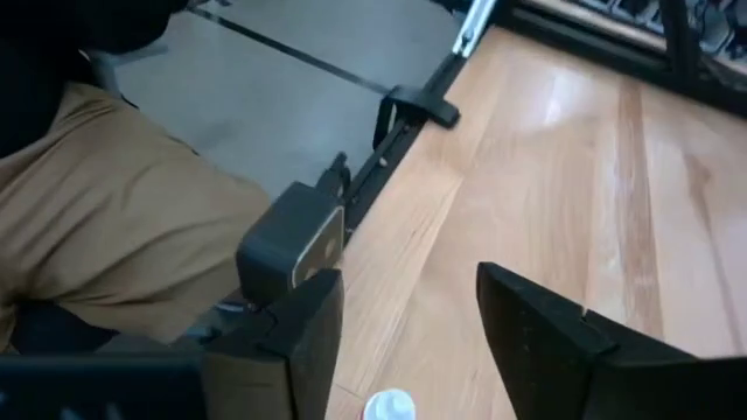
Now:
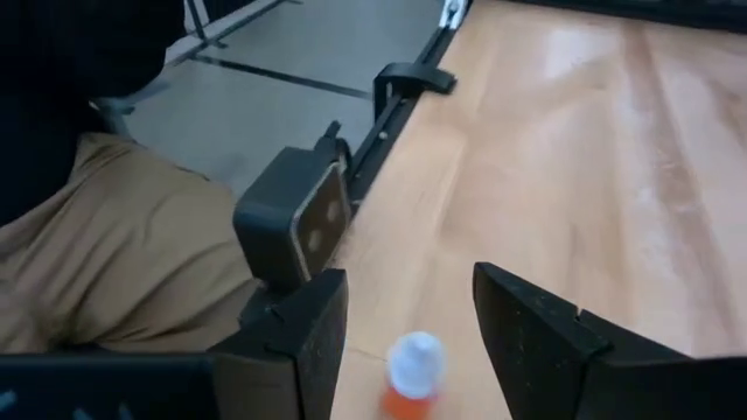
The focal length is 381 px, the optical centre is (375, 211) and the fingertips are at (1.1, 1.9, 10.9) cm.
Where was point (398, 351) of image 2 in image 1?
[374, 405]
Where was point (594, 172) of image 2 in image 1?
[572, 233]
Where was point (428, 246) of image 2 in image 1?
[412, 286]
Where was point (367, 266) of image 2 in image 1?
[351, 298]
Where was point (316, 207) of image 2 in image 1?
[317, 249]
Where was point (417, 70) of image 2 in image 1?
[424, 98]
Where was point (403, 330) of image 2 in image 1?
[379, 383]
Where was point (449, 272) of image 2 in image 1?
[429, 315]
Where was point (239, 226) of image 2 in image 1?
[242, 260]
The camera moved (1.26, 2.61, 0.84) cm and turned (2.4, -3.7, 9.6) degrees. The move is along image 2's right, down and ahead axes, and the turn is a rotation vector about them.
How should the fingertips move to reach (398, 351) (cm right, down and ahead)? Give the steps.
Match in image 1: (374, 405)
Lens distortion: small
Corrected for the turn = (374, 405) rotated by (-2.4, 3.7, -9.6) degrees = (433, 422)
Disparity in y = 422 - 351 = 71 px
Pixels from centre = 422 - 211 = 211 px
Depth = (focal length * move down - pixels from centre * move ahead) / disparity = (381 * 2.61 - 211 * 0.84) / 71 = (994.41 - 177.24) / 71 = 817.17 / 71 = 11.5 cm
Right of the camera = (x - centre x) * depth / focal length = (398 - 375) * 11.5 / 381 = 0.7 cm
Down from the camera = (y - centre y) * depth / focal length = (351 - 211) * 11.5 / 381 = 4.2 cm
Offset = (right, down, depth) - fingertips = (0.7, 4.2, 11.5) - (1.1, 1.9, 10.9) = (-0.4, 2.3, 0.6) cm
Is that point where the fingertips would close? no
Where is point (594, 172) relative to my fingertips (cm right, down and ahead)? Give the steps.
Match in image 1: (572, 233)
Lens distortion: small
Corrected for the turn = (572, 233) rotated by (-2.4, 3.7, -9.6) degrees = (607, 213)
Disparity in y = 213 - 172 = 41 px
Pixels from centre = 213 - 211 = 2 px
Depth = (focal length * move down - pixels from centre * move ahead) / disparity = (381 * 2.61 - 2 * 0.84) / 41 = (994.41 - 1.68) / 41 = 992.73 / 41 = 24.2 cm
Right of the camera = (x - centre x) * depth / focal length = (594 - 375) * 24.2 / 381 = 13.9 cm
Down from the camera = (y - centre y) * depth / focal length = (172 - 211) * 24.2 / 381 = -2.5 cm
Offset = (right, down, depth) - fingertips = (13.9, -2.5, 24.2) - (1.1, 1.9, 10.9) = (12.8, -4.4, 13.3) cm
Is that point where the fingertips would close? no
